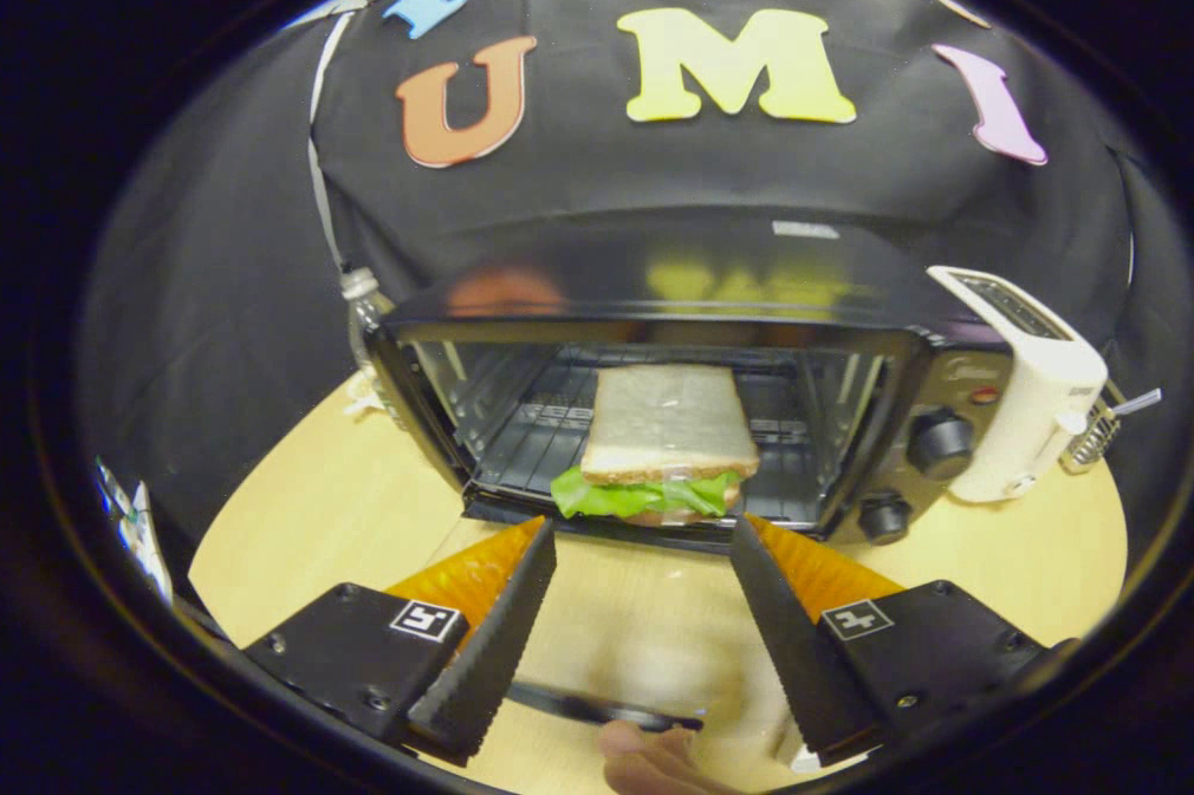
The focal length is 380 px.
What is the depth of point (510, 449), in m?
0.292
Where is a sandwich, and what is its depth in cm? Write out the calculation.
Location: (670, 450)
Edge pixels: (585, 444), (754, 444)
Size in the image = 754 - 585 = 169 px
Actual size ≈ 11.3 cm
Depth = focal length × actual size / size in the image = 380 × 11.3 / 169 = 25.4 cm
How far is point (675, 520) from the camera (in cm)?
23.1
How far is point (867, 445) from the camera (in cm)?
15.8
